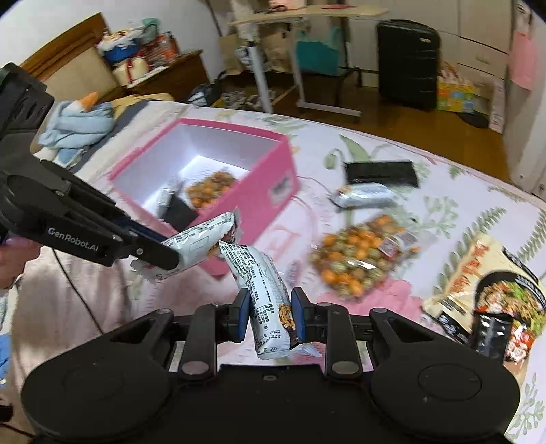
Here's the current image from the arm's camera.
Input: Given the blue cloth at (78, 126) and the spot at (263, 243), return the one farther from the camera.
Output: The blue cloth at (78, 126).
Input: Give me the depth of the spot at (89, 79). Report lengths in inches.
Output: Around 35.5 inches.
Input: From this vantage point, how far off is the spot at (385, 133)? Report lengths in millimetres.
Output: Around 1130 millimetres.
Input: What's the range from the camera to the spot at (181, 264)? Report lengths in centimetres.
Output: Around 20.0 centimetres.
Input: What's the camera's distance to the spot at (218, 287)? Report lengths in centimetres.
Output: Around 34.8 centimetres.
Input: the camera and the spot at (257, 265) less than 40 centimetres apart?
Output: Yes.
